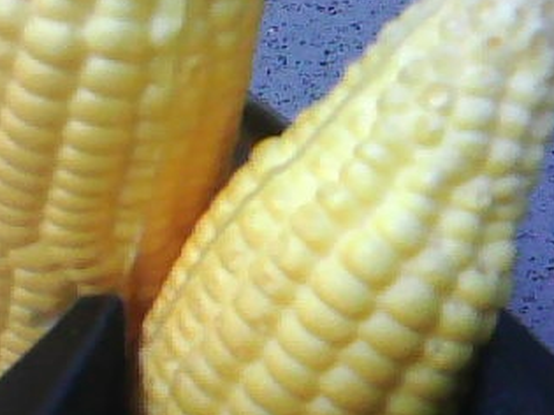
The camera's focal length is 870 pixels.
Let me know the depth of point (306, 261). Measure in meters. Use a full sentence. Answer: Measured from the camera, point (306, 261) is 0.095 meters away.
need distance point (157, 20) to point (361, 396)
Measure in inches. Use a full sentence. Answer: Point (157, 20) and point (361, 396) sit about 1.8 inches from each other.
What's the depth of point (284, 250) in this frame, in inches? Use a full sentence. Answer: The estimated depth of point (284, 250) from the camera is 3.8 inches.
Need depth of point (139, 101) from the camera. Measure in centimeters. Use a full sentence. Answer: The estimated depth of point (139, 101) from the camera is 9.8 centimeters.
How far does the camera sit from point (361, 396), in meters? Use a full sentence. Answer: Along the camera's viewing axis, point (361, 396) is 0.097 meters out.
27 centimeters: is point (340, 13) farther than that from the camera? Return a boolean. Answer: True
